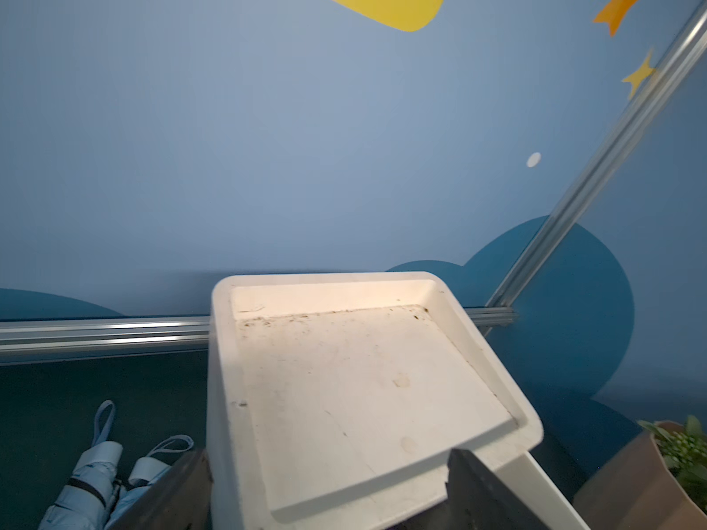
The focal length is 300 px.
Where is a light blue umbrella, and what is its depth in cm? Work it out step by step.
Position in the image: (82, 506)
Edge pixels: (75, 465), (119, 487)
Apparent size = √((119 − 75)² + (487 − 465)²) = 49 px
Physical size ≈ 5.3 cm
Depth = focal length × physical size / apparent size = 300 × 5.3 / 49 = 32.4 cm
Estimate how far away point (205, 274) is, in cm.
46.2
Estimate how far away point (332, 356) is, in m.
0.269
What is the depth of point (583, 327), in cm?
60.5
